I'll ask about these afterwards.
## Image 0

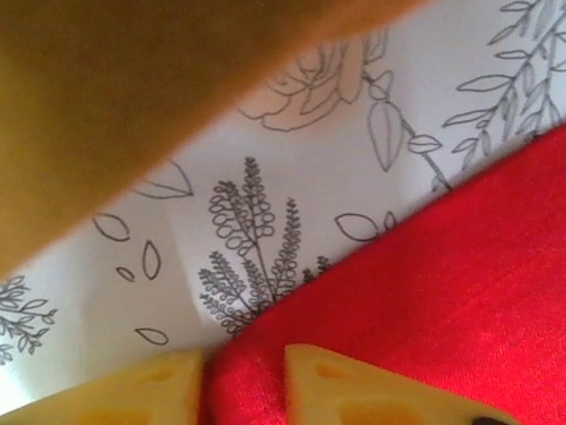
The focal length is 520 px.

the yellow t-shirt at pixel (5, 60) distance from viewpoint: 64 millimetres
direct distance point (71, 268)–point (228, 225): 26 millimetres
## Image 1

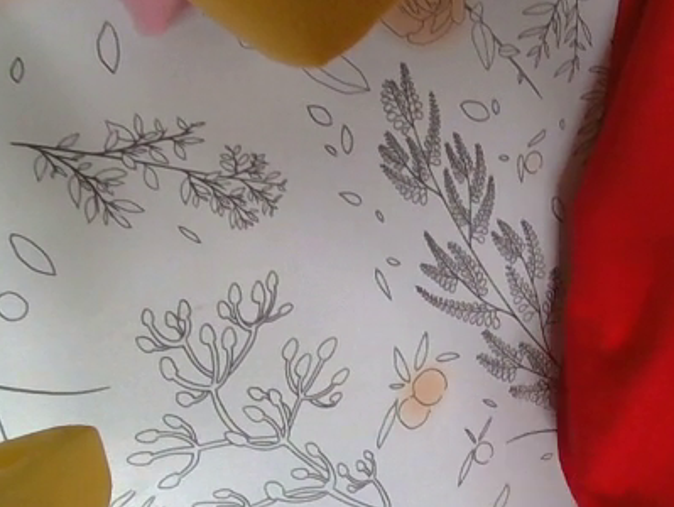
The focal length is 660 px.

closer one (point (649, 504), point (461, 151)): point (461, 151)
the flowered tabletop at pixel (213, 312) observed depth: 155 millimetres
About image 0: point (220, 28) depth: 73 millimetres
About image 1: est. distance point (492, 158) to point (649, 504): 132 millimetres
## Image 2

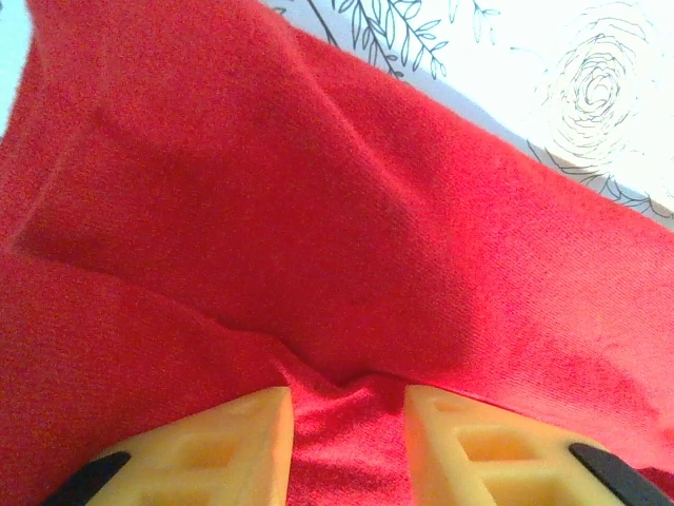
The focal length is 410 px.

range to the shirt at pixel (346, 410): 93 millimetres
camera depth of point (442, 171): 86 millimetres
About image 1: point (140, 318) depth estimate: 150 millimetres
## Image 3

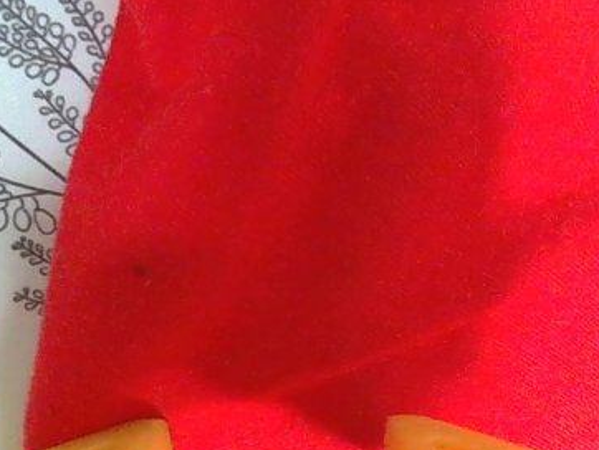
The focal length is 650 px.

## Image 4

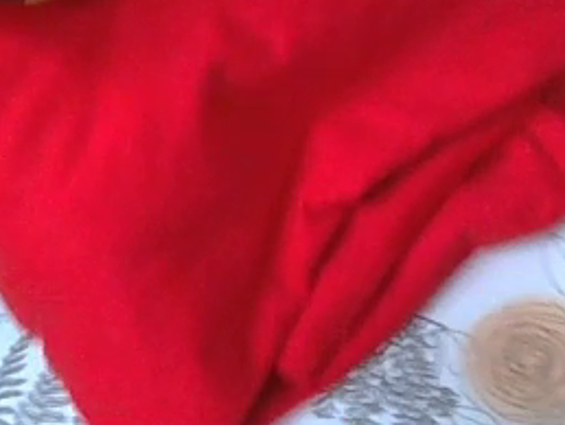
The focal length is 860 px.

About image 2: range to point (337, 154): 77 millimetres
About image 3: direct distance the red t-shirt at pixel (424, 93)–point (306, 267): 29 millimetres
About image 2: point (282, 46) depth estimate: 70 millimetres
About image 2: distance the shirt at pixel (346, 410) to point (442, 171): 57 millimetres
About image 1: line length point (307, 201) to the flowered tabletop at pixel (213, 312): 33 millimetres
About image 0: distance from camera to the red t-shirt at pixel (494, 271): 101 millimetres
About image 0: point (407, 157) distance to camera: 91 millimetres
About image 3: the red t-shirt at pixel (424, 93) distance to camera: 87 millimetres
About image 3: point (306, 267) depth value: 91 millimetres
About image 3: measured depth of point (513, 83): 90 millimetres
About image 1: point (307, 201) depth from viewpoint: 157 millimetres
